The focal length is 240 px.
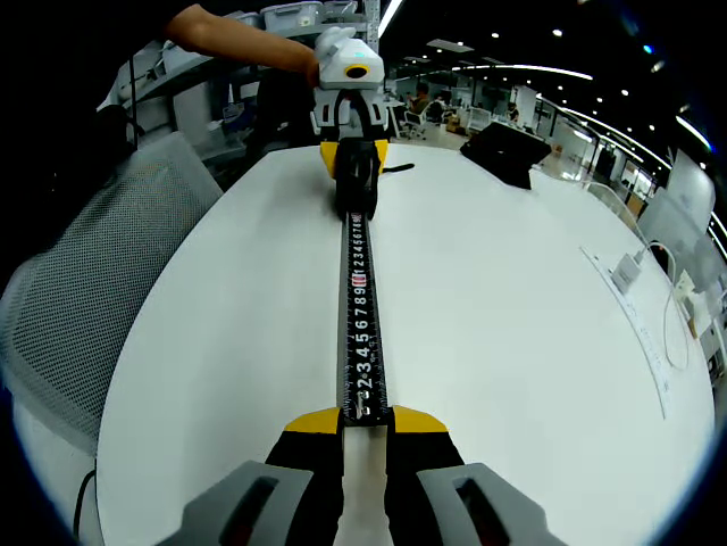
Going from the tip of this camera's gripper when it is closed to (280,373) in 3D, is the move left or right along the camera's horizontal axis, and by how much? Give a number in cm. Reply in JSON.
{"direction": "left", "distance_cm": 6.0}

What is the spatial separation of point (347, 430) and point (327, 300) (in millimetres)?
98

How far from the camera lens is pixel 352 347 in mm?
141

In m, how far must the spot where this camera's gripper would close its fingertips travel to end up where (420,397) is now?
0.031

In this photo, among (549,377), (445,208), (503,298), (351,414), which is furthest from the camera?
(445,208)

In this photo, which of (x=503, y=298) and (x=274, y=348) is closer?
(x=274, y=348)

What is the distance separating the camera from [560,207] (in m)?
0.364

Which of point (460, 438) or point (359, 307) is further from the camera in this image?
point (359, 307)

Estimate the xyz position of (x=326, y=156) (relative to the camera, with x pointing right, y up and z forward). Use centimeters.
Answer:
(-4.7, 15.8, 25.0)

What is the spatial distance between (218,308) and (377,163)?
213 millimetres

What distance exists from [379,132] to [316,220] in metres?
0.141

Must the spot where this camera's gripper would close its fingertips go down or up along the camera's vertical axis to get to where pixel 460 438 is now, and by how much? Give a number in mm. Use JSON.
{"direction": "down", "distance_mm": 26}

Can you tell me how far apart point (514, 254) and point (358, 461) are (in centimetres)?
25.3

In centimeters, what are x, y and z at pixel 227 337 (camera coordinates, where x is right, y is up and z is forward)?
(-10.5, -3.5, 15.7)

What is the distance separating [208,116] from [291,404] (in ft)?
9.028

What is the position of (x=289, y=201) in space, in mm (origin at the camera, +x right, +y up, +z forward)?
(-107, 121, 302)

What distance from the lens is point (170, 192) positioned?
0.818 ft

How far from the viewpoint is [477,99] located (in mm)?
3674

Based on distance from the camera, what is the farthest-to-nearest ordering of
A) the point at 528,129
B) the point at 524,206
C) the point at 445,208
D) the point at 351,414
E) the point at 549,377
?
the point at 528,129 → the point at 524,206 → the point at 445,208 → the point at 549,377 → the point at 351,414

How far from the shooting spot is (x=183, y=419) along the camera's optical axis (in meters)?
0.110

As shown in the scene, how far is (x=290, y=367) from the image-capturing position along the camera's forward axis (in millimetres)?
145

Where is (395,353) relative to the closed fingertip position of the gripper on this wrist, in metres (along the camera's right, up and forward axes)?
(0.015, 0.020, 0.030)

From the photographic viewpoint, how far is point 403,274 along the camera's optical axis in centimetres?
20.6

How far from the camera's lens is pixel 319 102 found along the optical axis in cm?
23.0

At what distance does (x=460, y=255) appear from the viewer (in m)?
0.228

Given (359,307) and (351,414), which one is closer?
(351,414)

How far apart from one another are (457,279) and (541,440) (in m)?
0.153
